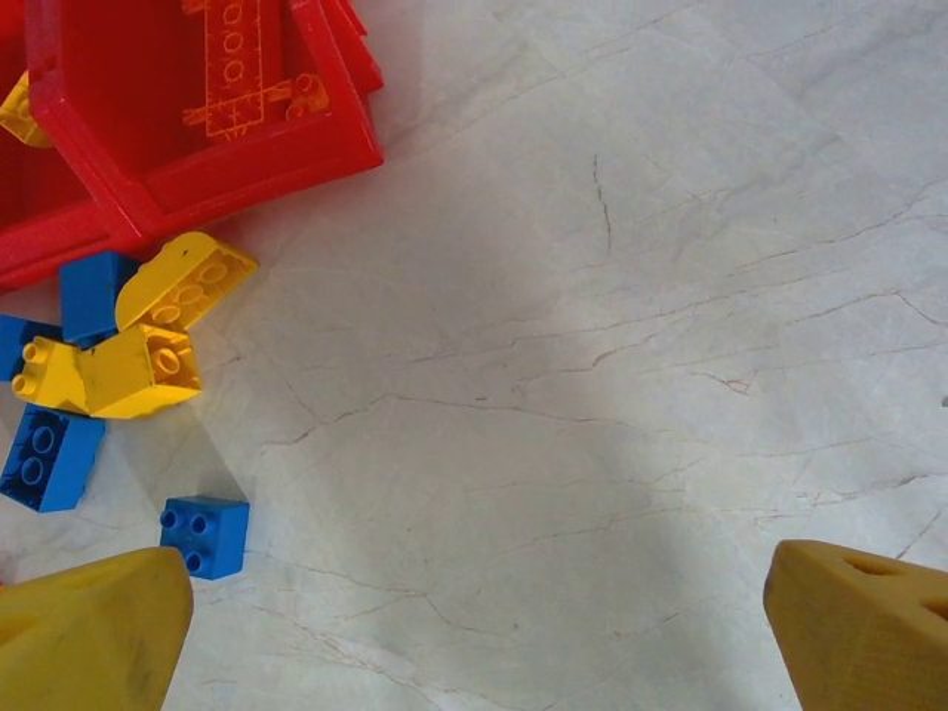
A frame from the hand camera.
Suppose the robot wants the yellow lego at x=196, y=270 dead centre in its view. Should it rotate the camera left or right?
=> Left.
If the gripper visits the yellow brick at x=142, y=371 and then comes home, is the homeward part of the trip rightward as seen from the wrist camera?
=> Yes.
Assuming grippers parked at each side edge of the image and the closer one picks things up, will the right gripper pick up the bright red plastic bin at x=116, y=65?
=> No.
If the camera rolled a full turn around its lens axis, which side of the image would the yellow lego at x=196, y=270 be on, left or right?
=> Left.
